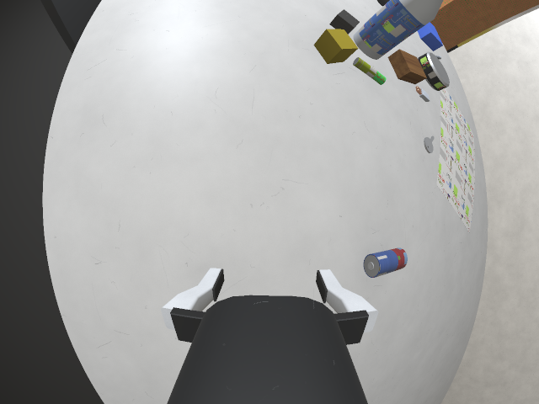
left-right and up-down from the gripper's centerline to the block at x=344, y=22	4.1 inches to the right / 11.6 inches up
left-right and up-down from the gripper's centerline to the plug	10.6 inches to the right / 8.7 inches up
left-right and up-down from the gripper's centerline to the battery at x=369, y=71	5.1 inches to the right / 8.4 inches up
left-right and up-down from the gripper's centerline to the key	10.1 inches to the right / 5.0 inches up
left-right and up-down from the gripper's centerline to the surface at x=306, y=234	1.3 inches to the right / 0.8 inches up
